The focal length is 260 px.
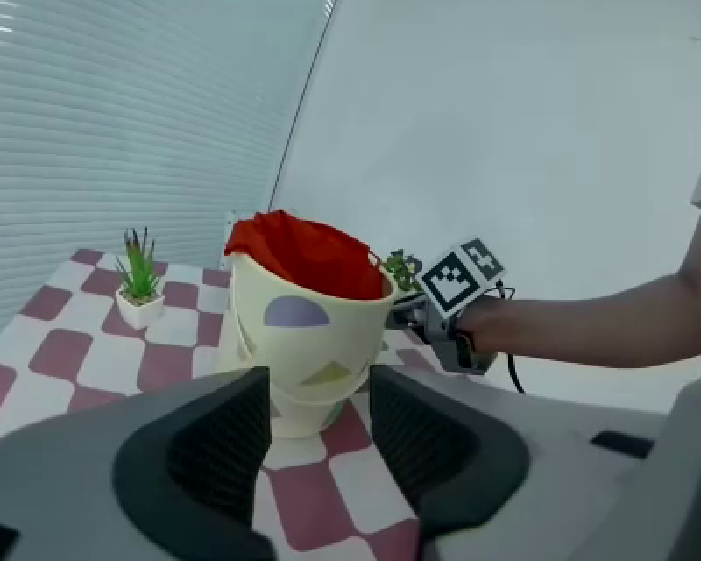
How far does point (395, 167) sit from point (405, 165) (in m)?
0.04

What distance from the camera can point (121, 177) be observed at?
41.1 cm

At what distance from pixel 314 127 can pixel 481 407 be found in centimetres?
95.5

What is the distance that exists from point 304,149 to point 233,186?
0.30 meters

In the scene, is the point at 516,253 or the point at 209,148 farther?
the point at 516,253

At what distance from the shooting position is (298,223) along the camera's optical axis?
1.085ft

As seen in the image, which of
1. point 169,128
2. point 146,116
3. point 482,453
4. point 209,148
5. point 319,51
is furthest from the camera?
point 319,51

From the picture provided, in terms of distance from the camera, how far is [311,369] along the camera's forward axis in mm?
232

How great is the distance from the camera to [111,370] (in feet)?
0.76

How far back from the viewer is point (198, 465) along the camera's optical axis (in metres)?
0.07

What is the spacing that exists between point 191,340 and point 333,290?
0.21 metres

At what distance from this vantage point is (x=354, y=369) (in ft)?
0.86

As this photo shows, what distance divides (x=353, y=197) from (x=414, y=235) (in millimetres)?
256

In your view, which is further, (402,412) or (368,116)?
(368,116)

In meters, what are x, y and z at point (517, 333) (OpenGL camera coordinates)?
(0.197, -0.067, -0.291)

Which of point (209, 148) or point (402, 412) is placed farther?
point (209, 148)

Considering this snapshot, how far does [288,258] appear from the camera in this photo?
1.079 feet

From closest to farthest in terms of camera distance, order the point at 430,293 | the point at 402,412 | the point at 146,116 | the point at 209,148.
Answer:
the point at 402,412
the point at 430,293
the point at 146,116
the point at 209,148

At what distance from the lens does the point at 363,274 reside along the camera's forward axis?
0.34m

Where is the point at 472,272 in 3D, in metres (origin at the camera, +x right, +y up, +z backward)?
(0.137, 0.007, -0.287)

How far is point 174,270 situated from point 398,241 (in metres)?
0.67

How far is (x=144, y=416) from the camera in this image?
0.06 meters

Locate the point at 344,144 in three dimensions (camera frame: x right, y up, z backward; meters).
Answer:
(-0.016, 0.490, -0.873)
